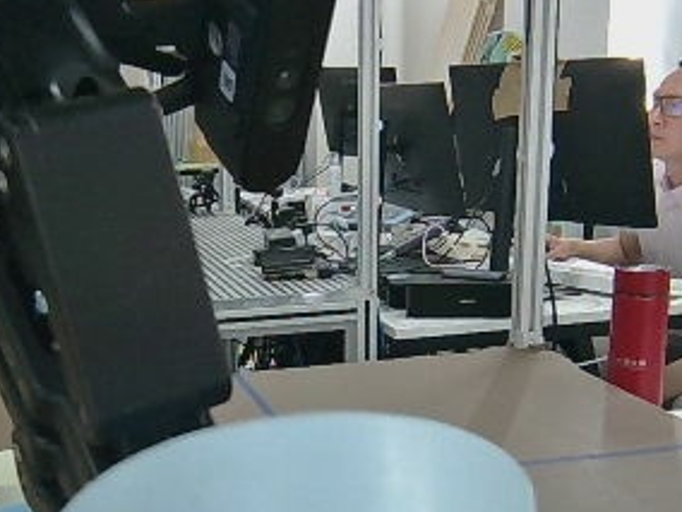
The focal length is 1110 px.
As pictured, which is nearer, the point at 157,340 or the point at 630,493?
the point at 157,340

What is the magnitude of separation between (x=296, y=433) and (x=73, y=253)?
0.077m

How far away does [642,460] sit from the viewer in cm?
104.9

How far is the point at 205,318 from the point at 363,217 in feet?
5.974

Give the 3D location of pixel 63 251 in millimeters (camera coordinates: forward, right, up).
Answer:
(198, -50, 1)

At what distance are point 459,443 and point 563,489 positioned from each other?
862 millimetres

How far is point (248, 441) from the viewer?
0.139 m

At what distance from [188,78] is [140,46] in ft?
0.064

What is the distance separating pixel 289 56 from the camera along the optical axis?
303 mm

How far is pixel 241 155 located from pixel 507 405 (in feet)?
3.111

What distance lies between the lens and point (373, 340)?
2.053m

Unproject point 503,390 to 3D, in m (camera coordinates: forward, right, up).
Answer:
(1.279, 0.184, -0.154)

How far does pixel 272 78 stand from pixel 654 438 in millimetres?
899

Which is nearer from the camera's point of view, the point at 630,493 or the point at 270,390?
the point at 630,493

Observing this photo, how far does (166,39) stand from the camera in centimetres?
31.6

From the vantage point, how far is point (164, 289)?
20.5 cm

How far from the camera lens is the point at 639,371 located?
4.451 ft

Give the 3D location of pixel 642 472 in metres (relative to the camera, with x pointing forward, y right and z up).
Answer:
(1.014, 0.270, -0.195)

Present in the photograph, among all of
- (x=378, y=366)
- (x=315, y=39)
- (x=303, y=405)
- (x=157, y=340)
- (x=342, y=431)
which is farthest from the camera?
(x=378, y=366)

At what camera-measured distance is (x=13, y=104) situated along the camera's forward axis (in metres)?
0.241

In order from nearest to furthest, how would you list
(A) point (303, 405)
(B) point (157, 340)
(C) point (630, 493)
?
(B) point (157, 340) → (C) point (630, 493) → (A) point (303, 405)

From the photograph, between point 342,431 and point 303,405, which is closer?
point 342,431

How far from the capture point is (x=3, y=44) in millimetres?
249
